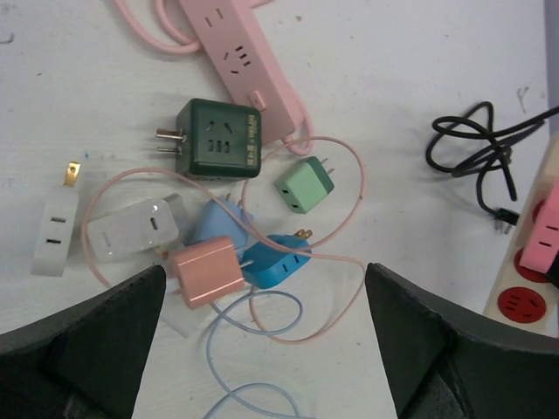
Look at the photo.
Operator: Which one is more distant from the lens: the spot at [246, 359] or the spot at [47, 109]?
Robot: spot at [246, 359]
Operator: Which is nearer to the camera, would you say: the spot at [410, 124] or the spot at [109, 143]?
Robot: spot at [109, 143]
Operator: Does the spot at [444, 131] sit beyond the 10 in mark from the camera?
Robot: yep
